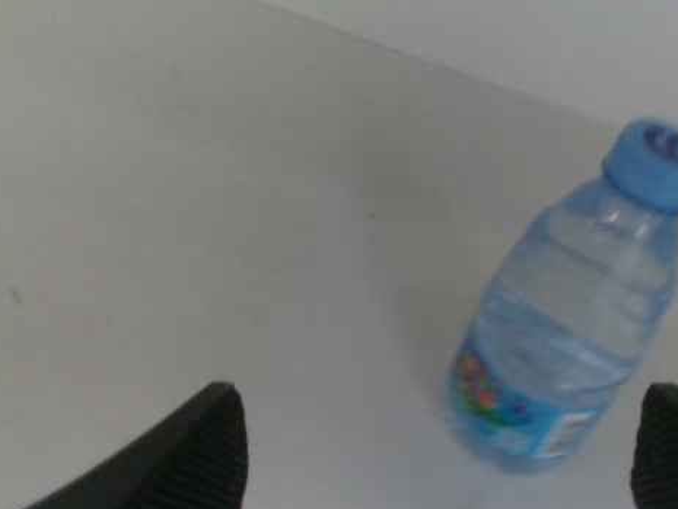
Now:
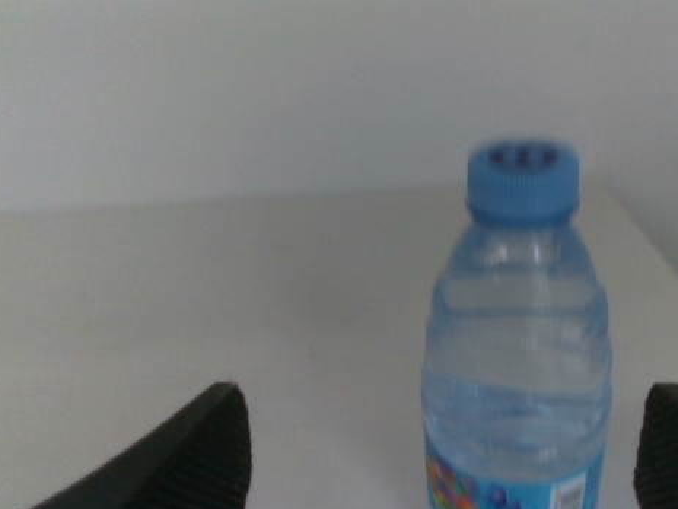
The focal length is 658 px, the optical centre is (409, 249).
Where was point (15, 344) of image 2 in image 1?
[111, 102]
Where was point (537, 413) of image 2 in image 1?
[578, 354]
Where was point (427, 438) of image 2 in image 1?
[472, 331]
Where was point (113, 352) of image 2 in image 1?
[197, 143]
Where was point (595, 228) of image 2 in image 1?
hidden
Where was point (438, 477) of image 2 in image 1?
[469, 368]
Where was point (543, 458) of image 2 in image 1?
[565, 388]
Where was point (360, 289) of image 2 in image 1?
[428, 170]
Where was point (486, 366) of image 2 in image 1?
[554, 302]
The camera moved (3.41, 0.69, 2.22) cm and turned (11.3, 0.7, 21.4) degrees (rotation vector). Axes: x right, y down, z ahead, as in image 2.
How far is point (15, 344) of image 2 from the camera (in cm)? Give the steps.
Match in image 1: (111, 102)
Lens distortion: small
Without the rotation = (111, 102) rotated by (-11.3, -0.7, -21.4) degrees = (94, 350)
Shift in x = 94 - 15 = 79 px
Pixels from centre = 94 - 409 = -315 px
Depth = (focal length × move right - pixels from centre × move ahead) / shift = (658 × 3.41 - (-315) × 2.22) / 79 = (2243.78 - (-699.3)) / 79 = 2943.08 / 79 = 37.3 cm
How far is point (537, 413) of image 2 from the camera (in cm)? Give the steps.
Match in image 1: (578, 354)
Lens distortion: small
Without the rotation = (578, 354) rotated by (-11.3, -0.7, -21.4) degrees = (629, 417)
Shift in x = 629 - 537 = 92 px
Pixels from centre = 629 - 409 = 220 px
Depth = (focal length × move right - pixels from centre × move ahead) / shift = (658 × 3.41 - 220 × 2.22) / 92 = (2243.78 - 488.4) / 92 = 1755.38 / 92 = 19.1 cm
